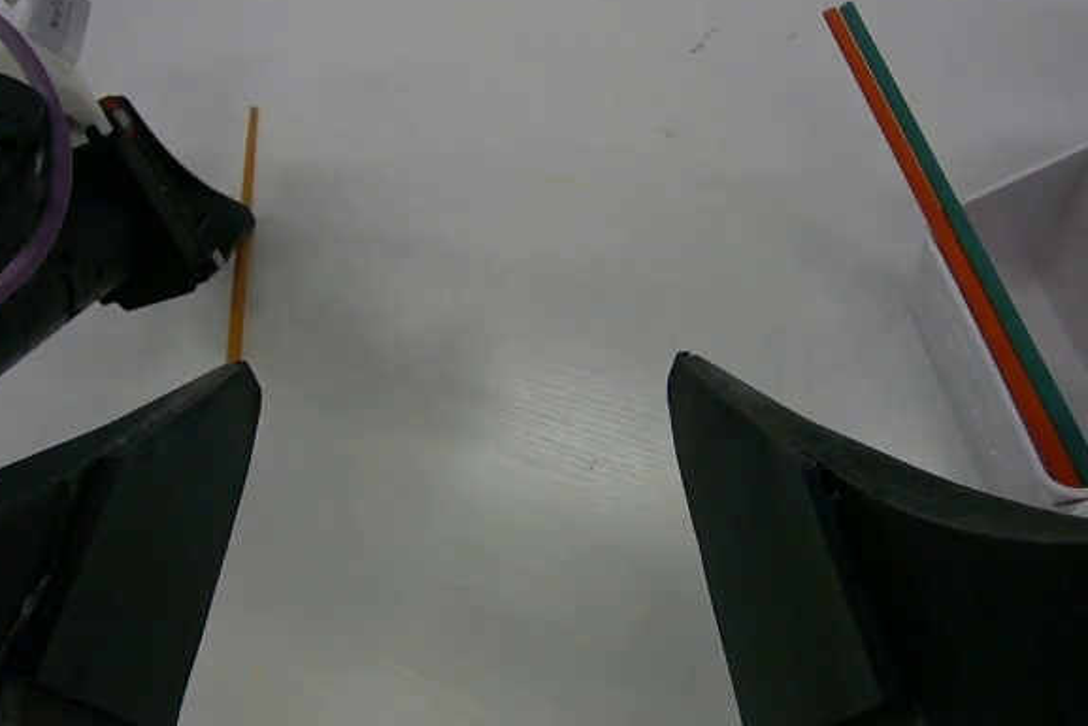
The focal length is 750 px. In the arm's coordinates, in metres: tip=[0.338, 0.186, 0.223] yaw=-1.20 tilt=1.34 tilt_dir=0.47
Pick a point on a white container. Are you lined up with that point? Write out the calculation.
White container: at (1032, 221)
Where the gripper would land, going straight down: (660, 507)
Error right in the image: about 0.145 m
Error up in the image: about 0.075 m
Image right, in the arm's axes = (cos(yaw), sin(yaw)) = (cos(-1.20), sin(-1.20)) = (0.362, -0.932)
Image up, in the arm's axes = (-sin(yaw), cos(yaw)) = (0.932, 0.362)
Move = error right * image right + error up * image up = 0.145 * (0.362, -0.932) + 0.075 * (0.932, 0.362) = (0.122, -0.108) m
Goal = tip + move = (0.338, 0.186) + (0.122, -0.108) = (0.460, 0.078) m
Distance to move = sqrt(0.122^2 + (-0.108)^2) = 0.163 m
Lined up (within 0.02 m)? 0.163 >= 0.02, so no
